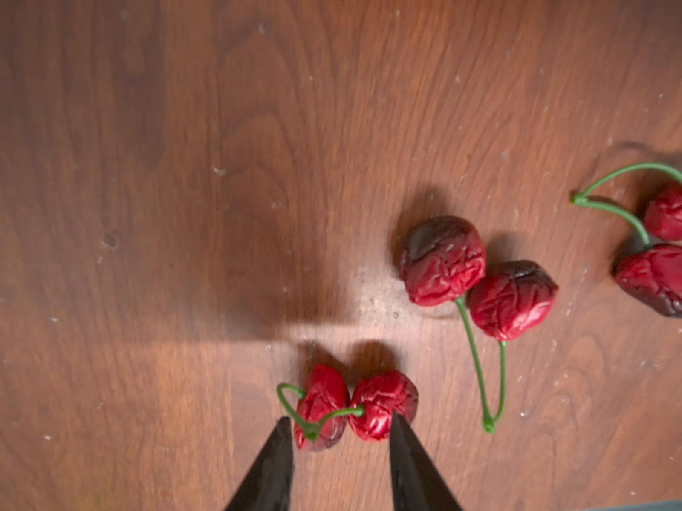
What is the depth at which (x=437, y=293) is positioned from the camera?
10.7 centimetres

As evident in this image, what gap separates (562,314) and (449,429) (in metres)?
0.081

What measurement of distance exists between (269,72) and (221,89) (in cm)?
1.6

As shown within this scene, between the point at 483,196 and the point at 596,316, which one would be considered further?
the point at 596,316

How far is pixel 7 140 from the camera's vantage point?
3.49 inches

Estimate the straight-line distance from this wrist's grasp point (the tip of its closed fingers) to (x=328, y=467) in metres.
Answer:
0.078

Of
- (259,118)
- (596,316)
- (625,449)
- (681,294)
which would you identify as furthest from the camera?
(625,449)

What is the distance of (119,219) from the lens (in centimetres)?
10.0

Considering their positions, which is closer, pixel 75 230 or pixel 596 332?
pixel 75 230

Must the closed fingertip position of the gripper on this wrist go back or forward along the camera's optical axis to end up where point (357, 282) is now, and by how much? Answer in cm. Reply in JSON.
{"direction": "forward", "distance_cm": 2.7}

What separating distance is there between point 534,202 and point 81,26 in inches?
6.42

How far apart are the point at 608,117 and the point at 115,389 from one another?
22.4cm

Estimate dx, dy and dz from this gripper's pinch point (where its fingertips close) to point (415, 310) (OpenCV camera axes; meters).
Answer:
(0.034, -0.030, 0.036)

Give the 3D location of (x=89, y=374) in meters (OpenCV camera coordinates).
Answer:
(-0.101, 0.045, 0.115)

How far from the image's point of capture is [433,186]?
0.367 feet

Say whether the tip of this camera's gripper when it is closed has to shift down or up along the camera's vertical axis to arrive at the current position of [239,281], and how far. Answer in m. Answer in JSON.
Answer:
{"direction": "up", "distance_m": 0.044}

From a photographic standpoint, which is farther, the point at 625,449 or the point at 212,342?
the point at 625,449

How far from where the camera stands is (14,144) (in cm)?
8.9

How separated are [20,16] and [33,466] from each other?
0.531 ft

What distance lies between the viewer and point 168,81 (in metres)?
0.090

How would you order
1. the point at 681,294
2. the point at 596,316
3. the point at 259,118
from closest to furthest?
the point at 259,118, the point at 681,294, the point at 596,316

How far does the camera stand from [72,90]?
0.087m

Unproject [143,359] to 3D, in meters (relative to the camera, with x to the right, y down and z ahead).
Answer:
(-0.080, 0.040, 0.116)

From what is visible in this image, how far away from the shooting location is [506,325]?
111 millimetres

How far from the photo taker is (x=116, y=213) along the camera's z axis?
9.9 cm

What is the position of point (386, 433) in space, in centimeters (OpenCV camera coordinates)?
(1.8, 6.7, 11.3)

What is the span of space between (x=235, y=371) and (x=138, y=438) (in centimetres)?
5.4
